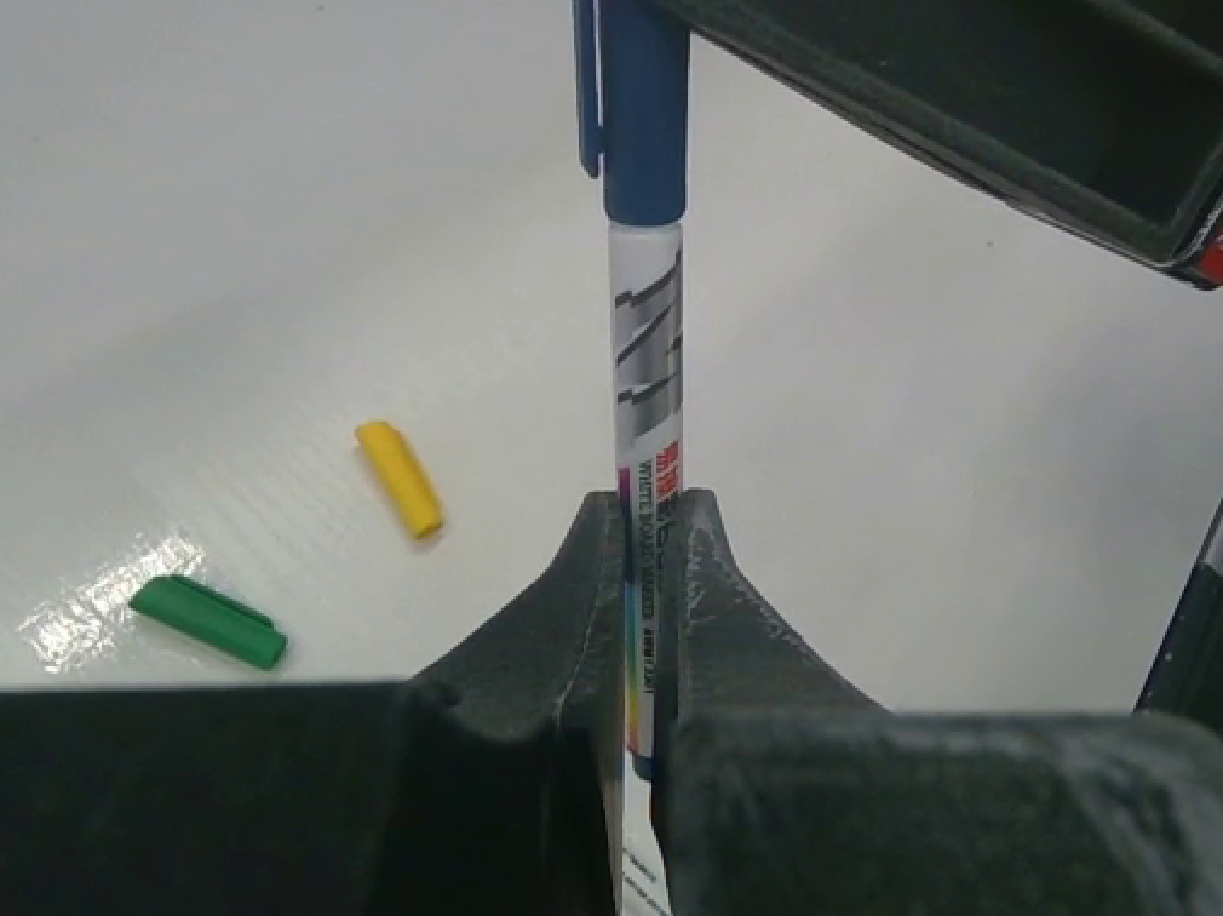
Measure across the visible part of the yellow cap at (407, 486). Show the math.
True span ≈ 4.1 cm
Edges: (372, 423), (432, 531)
Apparent span = √((432 − 372)² + (531 − 423)²) = 124 px
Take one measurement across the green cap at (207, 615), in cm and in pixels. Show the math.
True span ≈ 4.2 cm
Edges: (143, 586), (284, 651)
Apparent span = √((284 − 143)² + (651 − 586)²) = 155 px
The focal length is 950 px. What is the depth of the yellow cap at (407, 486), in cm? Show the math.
Distance from the camera = focal length × true span ÷ apparent span = 950 × 4.1 ÷ 124 = 31.4 cm
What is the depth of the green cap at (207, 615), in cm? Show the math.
Distance from the camera = focal length × true span ÷ apparent span = 950 × 4.2 ÷ 155 = 25.7 cm
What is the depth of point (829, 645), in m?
0.34
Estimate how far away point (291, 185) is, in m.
0.36
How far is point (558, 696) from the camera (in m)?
0.07
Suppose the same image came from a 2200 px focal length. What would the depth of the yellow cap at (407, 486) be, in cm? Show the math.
Distance from the camera = focal length × true span ÷ apparent span = 2200 × 4.1 ÷ 124 = 72.7 cm
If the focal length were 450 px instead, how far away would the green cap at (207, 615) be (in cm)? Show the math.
Distance from the camera = focal length × true span ÷ apparent span = 450 × 4.2 ÷ 155 = 12.2 cm
